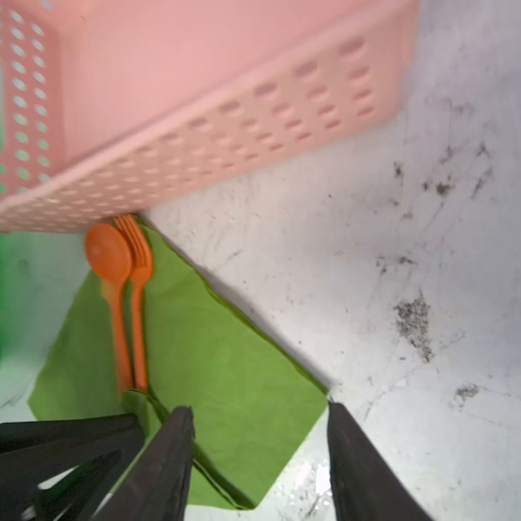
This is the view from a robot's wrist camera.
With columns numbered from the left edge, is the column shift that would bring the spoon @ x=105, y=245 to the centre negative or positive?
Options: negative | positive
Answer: positive
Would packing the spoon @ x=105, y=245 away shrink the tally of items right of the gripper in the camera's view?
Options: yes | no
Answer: no
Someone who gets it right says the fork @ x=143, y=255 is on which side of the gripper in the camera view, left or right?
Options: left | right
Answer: left
